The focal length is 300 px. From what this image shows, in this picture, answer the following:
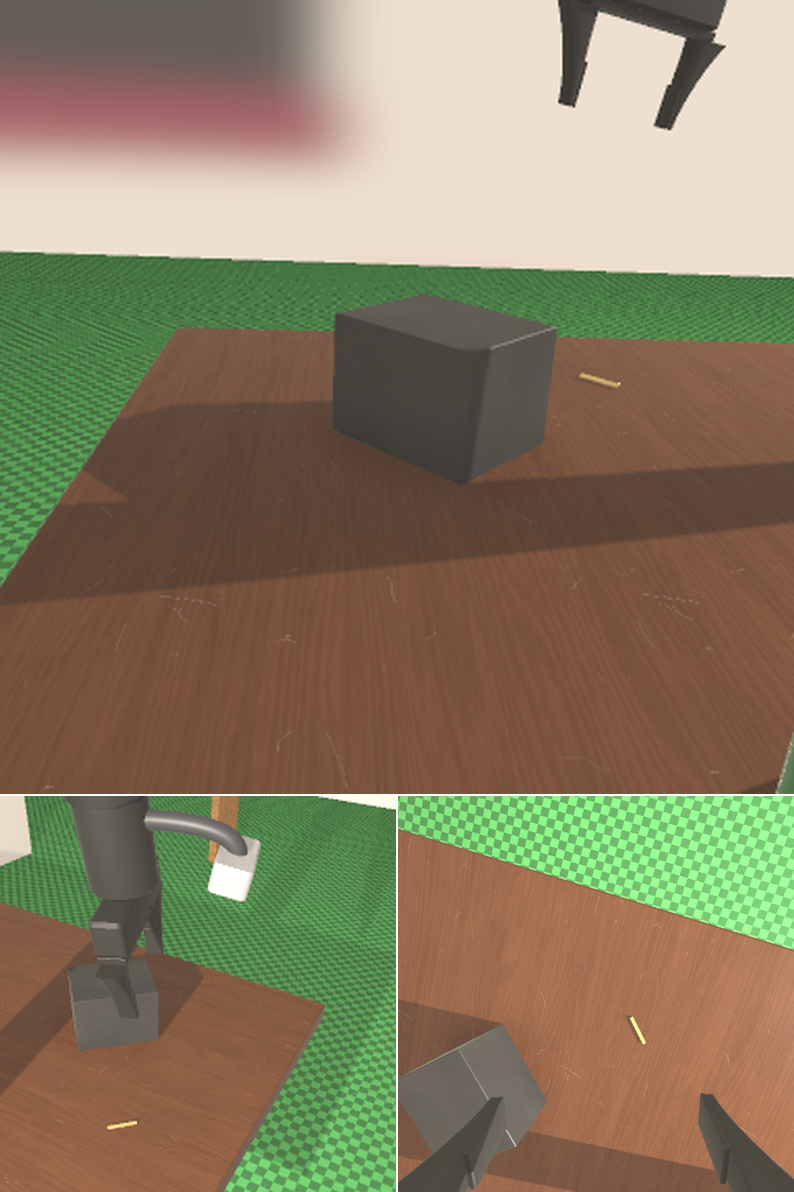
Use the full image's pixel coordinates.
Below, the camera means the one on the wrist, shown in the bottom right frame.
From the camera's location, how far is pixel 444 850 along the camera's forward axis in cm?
33.2

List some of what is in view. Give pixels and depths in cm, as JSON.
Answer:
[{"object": "box", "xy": [469, 1087], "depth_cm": 28.7}]

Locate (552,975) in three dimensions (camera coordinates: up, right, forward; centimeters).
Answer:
(2.0, -4.7, 33.2)

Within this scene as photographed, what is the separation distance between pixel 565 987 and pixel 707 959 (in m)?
0.153

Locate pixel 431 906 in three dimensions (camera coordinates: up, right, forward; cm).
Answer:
(9.7, -17.7, 34.7)

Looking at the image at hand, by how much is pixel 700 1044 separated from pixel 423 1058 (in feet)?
1.087

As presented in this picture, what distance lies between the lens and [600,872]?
1.055 meters

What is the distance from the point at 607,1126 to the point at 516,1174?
0.469 feet

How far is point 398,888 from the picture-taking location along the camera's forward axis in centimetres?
35.2

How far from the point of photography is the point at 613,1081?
34.0cm

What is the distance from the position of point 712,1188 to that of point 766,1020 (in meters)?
0.211

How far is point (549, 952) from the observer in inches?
12.91

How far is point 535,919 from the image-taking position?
0.325 metres

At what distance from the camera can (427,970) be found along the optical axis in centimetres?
36.4

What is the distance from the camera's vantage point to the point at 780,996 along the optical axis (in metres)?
0.283
